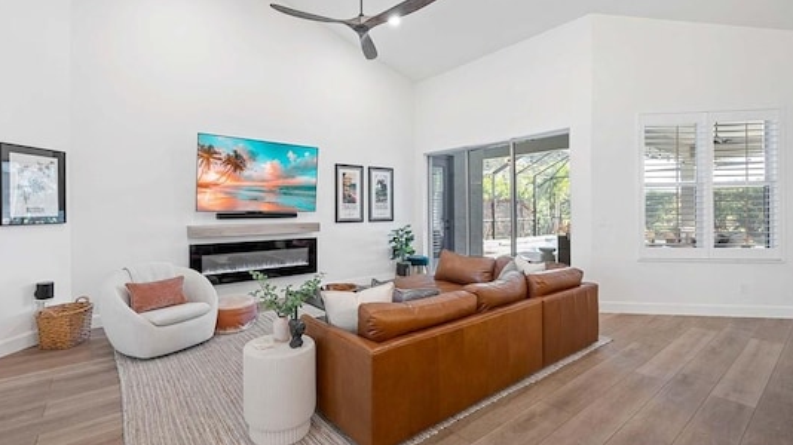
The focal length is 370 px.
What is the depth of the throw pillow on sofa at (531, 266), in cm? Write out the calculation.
Edge pixels: (513, 260), (545, 270)
Physical span ≈ 33.0 cm
Span in pixels = sqrt((545 - 513)^2 + (270 - 260)^2) = 34 px
Depth = focal length * physical span / span in pixels = 370 * 33.0 / 34 = 359.1 cm
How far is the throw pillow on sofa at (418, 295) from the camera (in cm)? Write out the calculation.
Edge pixels: (393, 294), (439, 293)
Physical span ≈ 31.9 cm
Span in pixels = sqrt((439 - 393)^2 + (294 - 293)^2) = 46 px
Depth = focal length * physical span / span in pixels = 370 * 31.9 / 46 = 256.6 cm
